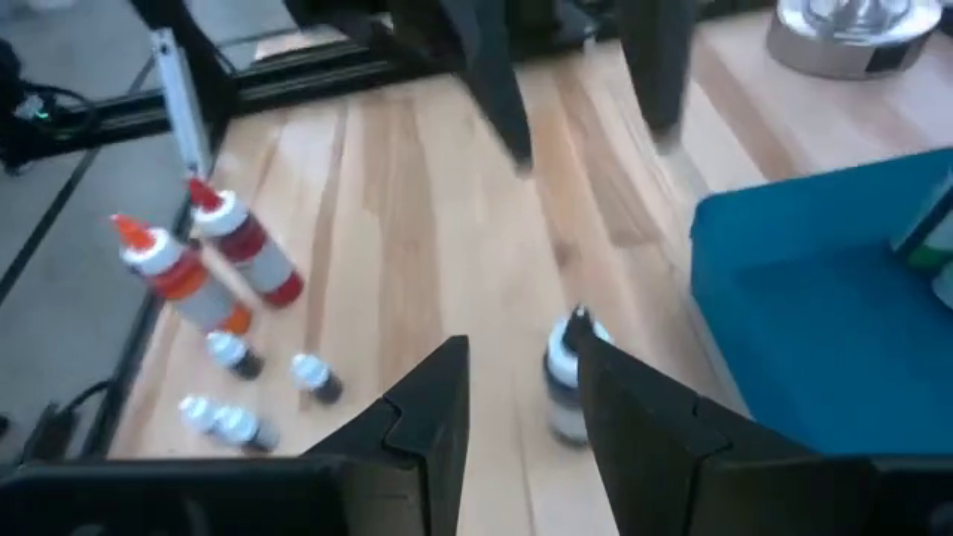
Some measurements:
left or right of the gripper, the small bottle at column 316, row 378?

left

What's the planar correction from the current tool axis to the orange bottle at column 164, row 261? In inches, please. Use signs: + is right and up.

-8.1, -1.7

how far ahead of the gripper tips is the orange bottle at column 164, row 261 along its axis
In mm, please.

185

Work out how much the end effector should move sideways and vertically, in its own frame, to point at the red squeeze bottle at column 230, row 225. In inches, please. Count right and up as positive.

-6.7, -1.0

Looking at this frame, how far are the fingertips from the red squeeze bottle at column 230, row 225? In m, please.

0.268

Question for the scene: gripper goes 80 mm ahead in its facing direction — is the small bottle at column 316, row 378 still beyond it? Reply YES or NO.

YES.

